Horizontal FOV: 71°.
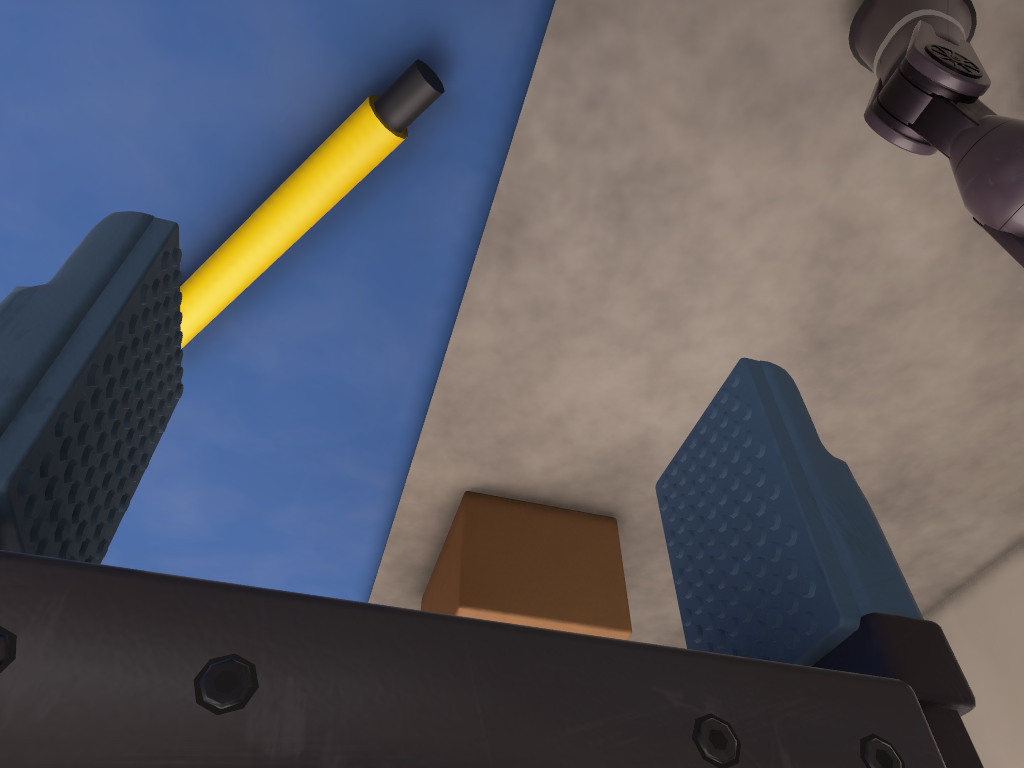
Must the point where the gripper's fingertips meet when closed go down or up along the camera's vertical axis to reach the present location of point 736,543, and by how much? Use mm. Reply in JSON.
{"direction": "down", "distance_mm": 28}

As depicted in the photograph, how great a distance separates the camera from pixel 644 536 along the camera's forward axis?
5.420ft

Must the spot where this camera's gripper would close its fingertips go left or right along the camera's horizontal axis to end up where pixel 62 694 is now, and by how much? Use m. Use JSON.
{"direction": "left", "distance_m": 0.023}

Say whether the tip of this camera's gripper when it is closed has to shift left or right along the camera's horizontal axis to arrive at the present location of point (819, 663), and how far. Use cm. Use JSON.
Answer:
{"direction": "right", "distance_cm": 5.1}

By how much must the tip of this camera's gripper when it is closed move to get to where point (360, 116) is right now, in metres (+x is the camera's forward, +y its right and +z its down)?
(0.082, -0.035, -0.078)

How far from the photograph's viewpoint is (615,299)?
1197 millimetres

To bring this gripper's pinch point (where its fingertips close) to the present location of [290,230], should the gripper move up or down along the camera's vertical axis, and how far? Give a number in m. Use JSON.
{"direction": "up", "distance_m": 0.049}

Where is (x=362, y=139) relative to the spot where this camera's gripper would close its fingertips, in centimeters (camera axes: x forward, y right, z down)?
(8.4, -3.5, -7.1)

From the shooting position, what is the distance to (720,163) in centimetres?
103.5

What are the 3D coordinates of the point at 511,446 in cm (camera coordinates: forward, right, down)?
(144.1, -0.1, 12.5)

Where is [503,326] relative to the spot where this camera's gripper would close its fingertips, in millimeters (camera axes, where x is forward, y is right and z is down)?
(1103, -4, -97)

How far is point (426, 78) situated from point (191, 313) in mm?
121

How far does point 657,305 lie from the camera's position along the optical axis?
1.206 m

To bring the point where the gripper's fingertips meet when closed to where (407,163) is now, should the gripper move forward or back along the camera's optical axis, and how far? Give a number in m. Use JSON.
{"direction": "forward", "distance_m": 0.106}

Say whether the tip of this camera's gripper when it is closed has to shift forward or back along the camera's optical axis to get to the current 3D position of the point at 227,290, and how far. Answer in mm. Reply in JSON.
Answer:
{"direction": "forward", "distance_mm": 121}

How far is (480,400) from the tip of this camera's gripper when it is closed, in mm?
1224

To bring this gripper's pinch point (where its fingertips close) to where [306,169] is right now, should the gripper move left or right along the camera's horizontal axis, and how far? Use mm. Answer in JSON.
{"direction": "left", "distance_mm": 54}

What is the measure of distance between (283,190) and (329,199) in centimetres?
1.5

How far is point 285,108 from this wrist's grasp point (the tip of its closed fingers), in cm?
13.9
